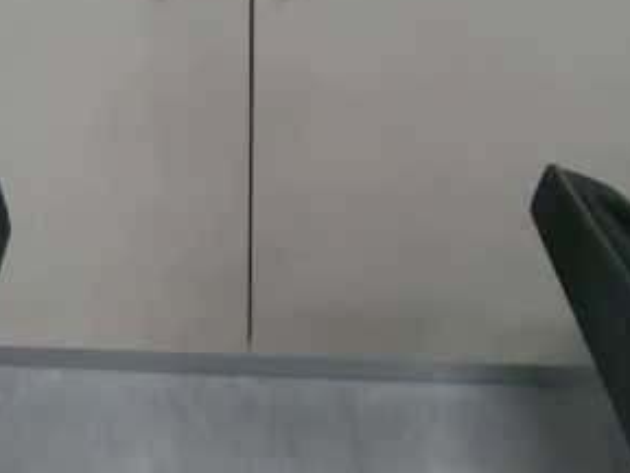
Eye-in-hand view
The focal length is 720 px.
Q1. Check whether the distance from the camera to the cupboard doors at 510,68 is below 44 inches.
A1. yes

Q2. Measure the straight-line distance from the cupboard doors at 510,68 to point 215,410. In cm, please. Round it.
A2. Best guess: 55 centimeters.

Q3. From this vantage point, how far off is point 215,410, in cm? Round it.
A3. The camera is 89 centimeters from point 215,410.

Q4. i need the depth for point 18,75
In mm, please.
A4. It's 533 millimeters away.

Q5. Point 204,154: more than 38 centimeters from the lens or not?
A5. yes

